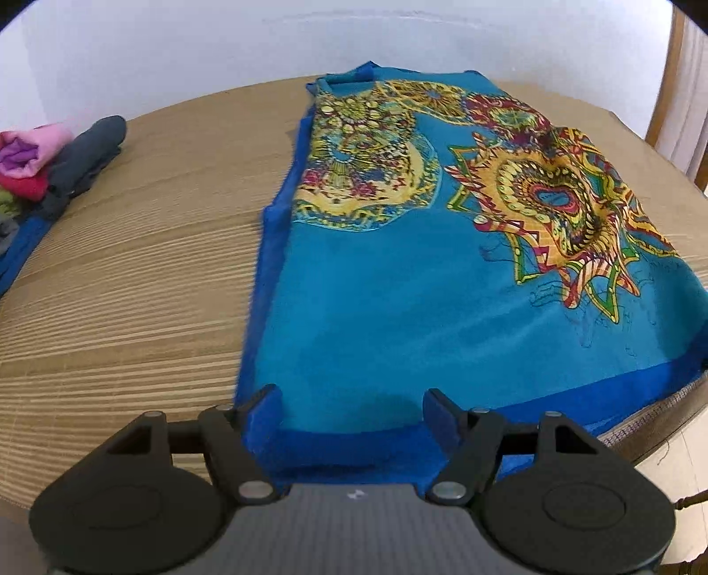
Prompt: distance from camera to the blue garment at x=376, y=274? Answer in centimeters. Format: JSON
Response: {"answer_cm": 21.9}

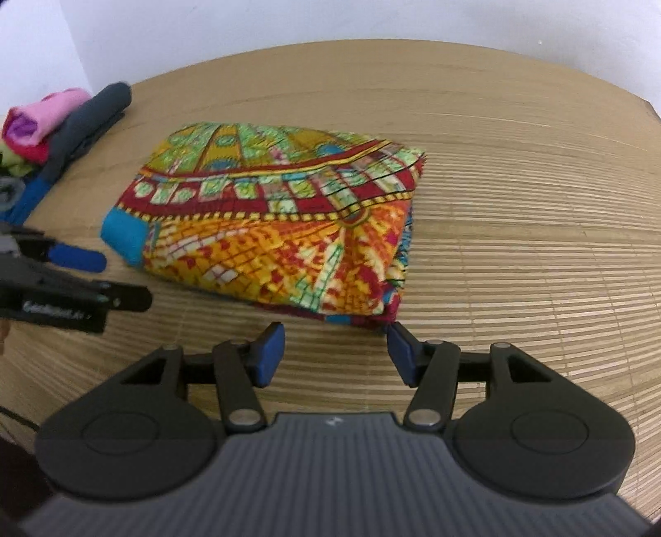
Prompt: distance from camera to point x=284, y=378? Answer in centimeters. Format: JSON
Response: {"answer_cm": 15.1}

